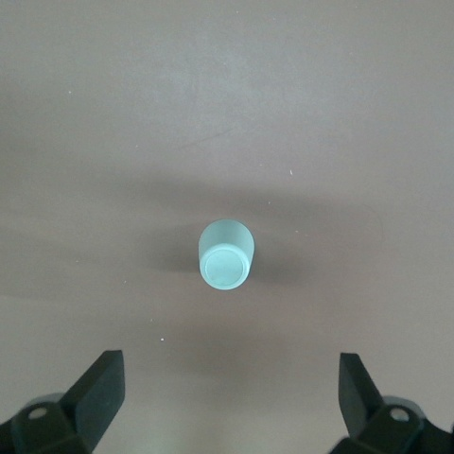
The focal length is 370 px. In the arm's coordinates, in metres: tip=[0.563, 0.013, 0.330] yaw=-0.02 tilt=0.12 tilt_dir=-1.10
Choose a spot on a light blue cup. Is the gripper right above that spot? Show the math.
Light blue cup: pixel (226, 245)
Going straight down, the gripper lands at: (235, 219)
Offset right in the image ≈ -0.010 m
Offset up in the image ≈ -0.014 m
Image right, in the arm's axes = (cos(yaw), sin(yaw)) = (cos(-0.02), sin(-0.02)) = (1.000, -0.020)
Image up, in the arm's axes = (-sin(yaw), cos(yaw)) = (0.020, 1.000)
Move = offset right × image right + offset up × image up = -0.010 × (1.000, -0.020) + (-0.014) × (0.020, 1.000) = (-0.010, -0.014) m
New position = tip + move = (0.563, 0.013) + (-0.010, -0.014) = (0.553, -0.001) m
Distance to move = √((-0.010)² + (-0.014)²) = 0.017 m
Lined up (within 0.02 m)? 0.017 < 0.02, so yes
